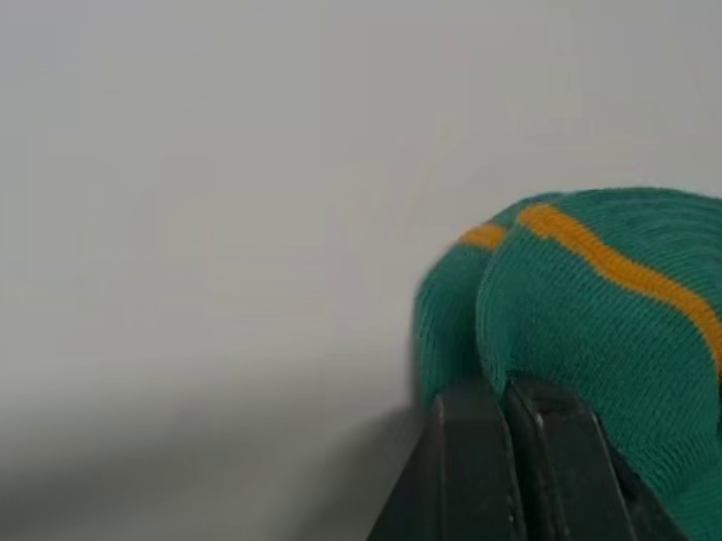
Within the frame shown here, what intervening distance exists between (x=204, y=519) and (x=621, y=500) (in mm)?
59

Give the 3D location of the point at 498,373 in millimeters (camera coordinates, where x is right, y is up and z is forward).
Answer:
(19, -14, 91)

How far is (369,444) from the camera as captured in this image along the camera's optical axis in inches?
4.14

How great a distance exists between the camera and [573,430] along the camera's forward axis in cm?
7.0

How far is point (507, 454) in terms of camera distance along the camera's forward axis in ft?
0.223

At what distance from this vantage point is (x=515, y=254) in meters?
0.102

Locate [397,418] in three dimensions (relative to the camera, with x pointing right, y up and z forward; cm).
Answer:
(0.6, -2.4, 10.8)

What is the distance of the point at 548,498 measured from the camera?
62 millimetres

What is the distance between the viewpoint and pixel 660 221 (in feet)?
0.397

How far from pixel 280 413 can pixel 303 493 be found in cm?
1.3

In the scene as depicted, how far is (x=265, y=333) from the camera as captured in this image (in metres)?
0.112

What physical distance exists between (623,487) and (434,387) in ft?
0.136

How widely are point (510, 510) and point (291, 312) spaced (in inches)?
2.39

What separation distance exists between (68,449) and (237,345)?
2.8 cm

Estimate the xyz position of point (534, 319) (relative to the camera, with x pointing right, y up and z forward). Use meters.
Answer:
(0.026, -0.007, 0.100)

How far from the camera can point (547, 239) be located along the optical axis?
4.06 inches

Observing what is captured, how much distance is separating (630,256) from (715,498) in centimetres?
4.1

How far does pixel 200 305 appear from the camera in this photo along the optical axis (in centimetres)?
11.2
